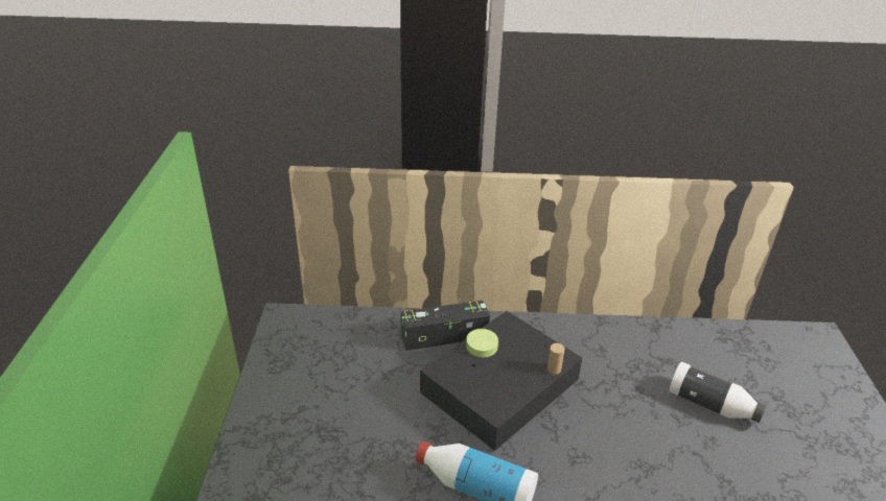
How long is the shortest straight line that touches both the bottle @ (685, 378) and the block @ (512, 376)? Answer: Approximately 143 millimeters.
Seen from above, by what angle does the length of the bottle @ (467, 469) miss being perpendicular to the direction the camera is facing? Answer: Approximately 24 degrees.
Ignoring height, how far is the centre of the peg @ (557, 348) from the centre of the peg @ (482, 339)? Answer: Approximately 123 millimeters.
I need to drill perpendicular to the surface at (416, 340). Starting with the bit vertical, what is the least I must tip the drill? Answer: Approximately 90 degrees.
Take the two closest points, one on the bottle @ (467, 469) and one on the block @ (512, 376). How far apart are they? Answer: Approximately 40 millimeters.
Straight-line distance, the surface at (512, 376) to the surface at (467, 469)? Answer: Approximately 195 millimeters.
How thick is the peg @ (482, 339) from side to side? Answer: Approximately 51 millimeters.
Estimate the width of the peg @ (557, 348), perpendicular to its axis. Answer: Approximately 22 millimeters.
